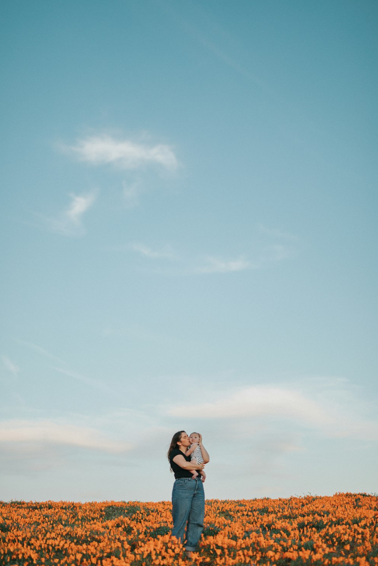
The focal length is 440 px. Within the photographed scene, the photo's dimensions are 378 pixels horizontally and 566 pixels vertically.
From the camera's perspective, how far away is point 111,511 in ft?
50.3

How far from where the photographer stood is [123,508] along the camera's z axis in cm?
1573

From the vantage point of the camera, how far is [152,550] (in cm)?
867

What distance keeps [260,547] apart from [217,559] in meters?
1.70

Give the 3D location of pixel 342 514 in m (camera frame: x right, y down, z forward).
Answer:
(4.39, 6.68, 12.61)

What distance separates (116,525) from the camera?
41.3 ft

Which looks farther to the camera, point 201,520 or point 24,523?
point 24,523

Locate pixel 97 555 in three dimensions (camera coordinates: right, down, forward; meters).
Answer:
(-1.82, 5.45, 8.75)

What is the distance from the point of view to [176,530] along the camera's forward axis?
9060mm

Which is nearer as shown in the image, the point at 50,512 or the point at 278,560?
the point at 278,560

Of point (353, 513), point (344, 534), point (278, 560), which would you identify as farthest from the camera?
point (353, 513)

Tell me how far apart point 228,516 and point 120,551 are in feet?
18.5

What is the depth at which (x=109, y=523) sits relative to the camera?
1237cm

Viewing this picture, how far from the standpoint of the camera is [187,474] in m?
9.06

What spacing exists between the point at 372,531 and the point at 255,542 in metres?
2.99

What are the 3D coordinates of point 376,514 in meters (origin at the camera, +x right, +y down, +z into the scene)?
(5.42, 6.72, 12.74)

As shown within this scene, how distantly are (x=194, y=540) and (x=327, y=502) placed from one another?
874 centimetres

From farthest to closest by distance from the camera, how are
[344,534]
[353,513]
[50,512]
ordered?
[50,512] > [353,513] > [344,534]

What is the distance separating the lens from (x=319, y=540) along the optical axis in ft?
30.4

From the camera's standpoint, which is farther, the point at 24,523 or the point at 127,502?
the point at 127,502

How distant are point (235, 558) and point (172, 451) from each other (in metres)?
2.25

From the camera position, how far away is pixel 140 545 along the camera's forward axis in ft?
31.4

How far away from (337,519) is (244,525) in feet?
8.53
